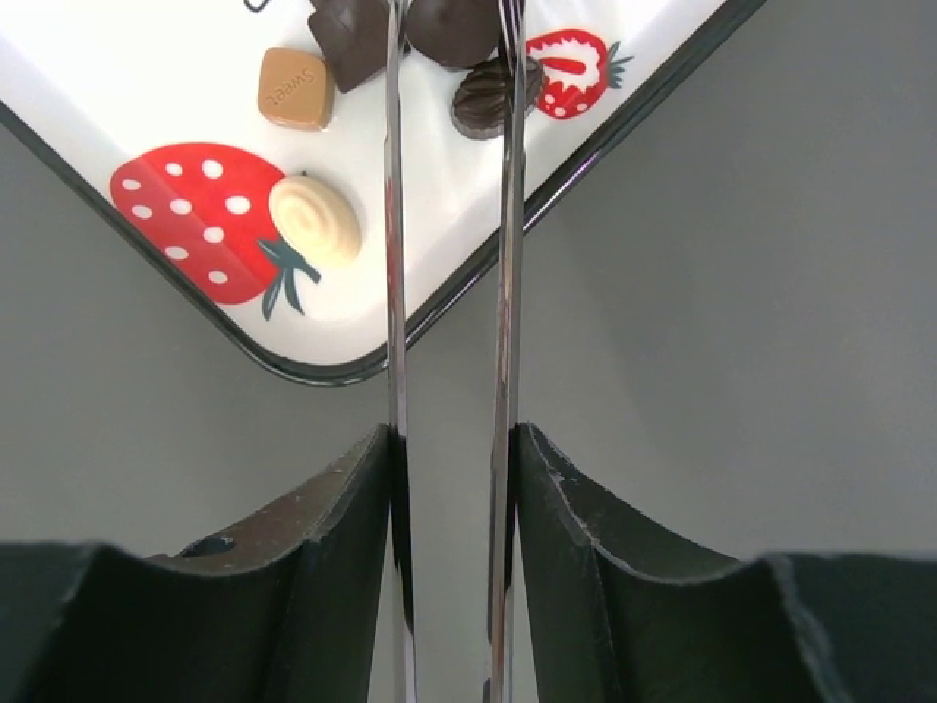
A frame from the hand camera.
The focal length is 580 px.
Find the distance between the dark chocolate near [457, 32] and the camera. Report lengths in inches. 7.5in.
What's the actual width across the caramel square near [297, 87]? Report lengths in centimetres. 2.8cm.
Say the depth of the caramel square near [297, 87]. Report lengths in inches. 8.2in.
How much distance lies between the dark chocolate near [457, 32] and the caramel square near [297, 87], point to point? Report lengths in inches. 2.4in.
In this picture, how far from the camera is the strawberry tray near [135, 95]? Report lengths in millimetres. 217mm.
